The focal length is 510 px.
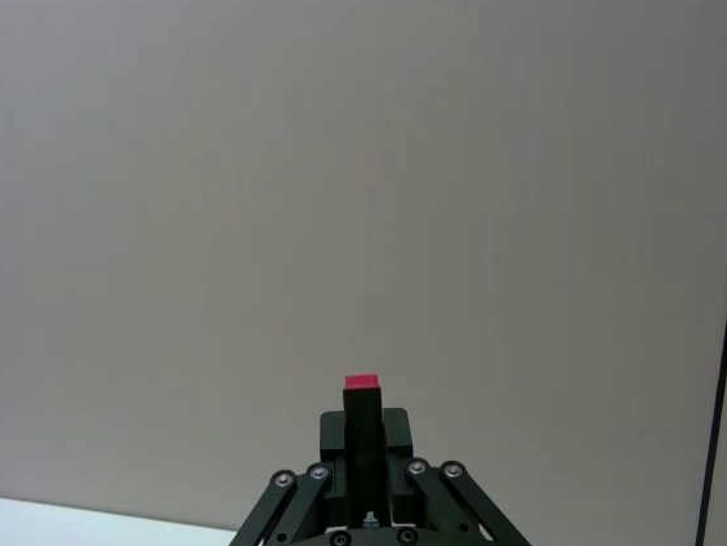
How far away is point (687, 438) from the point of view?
0.307 m

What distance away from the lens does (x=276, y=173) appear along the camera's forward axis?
318mm

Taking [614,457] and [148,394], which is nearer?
[614,457]

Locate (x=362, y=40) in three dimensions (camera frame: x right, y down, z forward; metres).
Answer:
(0.000, -0.129, 0.282)

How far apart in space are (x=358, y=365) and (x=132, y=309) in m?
0.179

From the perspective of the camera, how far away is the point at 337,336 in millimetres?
344

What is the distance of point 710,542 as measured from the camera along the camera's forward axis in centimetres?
32.5

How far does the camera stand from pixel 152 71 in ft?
1.037

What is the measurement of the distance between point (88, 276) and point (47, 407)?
0.146m

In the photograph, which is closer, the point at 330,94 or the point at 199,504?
the point at 330,94

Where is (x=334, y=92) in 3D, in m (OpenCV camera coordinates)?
(-0.017, -0.105, 0.294)

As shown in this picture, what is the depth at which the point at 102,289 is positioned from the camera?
381 millimetres

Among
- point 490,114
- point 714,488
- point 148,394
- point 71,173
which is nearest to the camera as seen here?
point 490,114

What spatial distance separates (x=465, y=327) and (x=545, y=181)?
0.326 feet

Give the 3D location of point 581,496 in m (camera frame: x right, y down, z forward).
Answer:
(0.145, 0.148, 0.337)

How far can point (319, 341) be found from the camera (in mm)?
349

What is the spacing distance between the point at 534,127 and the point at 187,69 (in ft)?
0.687

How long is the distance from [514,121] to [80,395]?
400mm

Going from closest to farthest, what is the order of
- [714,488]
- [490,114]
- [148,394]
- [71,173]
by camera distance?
[490,114] < [714,488] < [71,173] < [148,394]

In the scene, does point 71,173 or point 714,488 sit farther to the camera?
point 71,173

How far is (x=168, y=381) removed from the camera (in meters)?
0.394

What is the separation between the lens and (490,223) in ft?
0.971

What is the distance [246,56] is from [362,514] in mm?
261
